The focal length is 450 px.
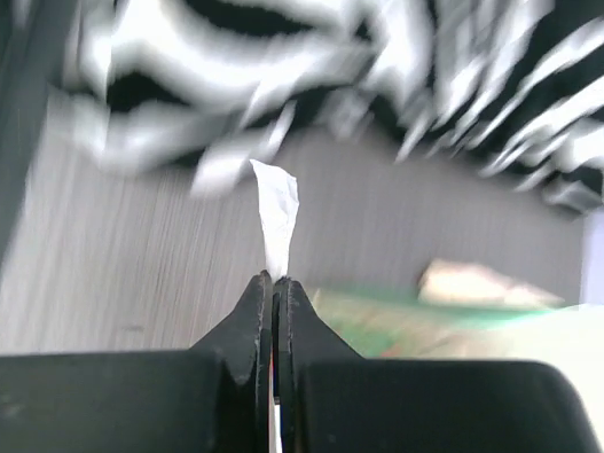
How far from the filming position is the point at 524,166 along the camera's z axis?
0.550 m

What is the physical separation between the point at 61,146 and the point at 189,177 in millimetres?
109

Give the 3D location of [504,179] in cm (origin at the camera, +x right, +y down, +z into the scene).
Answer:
(25.8, -6.0, 58.0)

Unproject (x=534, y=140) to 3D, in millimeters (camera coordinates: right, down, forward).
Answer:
(253, -93, 496)

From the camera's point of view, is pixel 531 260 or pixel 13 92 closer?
pixel 13 92

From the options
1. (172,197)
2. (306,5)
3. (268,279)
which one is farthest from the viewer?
(172,197)

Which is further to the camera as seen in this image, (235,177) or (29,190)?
(235,177)

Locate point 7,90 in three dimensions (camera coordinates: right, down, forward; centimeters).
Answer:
(-24.1, -11.2, 35.9)

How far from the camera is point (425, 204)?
52.4cm

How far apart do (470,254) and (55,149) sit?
457 mm

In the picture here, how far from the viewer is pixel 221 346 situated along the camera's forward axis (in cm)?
8.7

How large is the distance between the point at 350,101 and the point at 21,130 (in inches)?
11.57

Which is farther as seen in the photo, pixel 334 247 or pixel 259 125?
pixel 334 247

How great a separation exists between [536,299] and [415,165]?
9.36 inches

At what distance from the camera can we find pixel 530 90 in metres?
0.430

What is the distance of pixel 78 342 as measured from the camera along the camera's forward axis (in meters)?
0.362

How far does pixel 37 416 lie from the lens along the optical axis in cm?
3.1

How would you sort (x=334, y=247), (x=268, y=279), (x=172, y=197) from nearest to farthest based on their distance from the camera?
(x=268, y=279) → (x=172, y=197) → (x=334, y=247)

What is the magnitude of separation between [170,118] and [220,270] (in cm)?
14.4

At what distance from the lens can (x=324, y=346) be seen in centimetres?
8.8

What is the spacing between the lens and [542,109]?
454 mm

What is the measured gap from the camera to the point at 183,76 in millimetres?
324

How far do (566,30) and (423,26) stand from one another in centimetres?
15.1
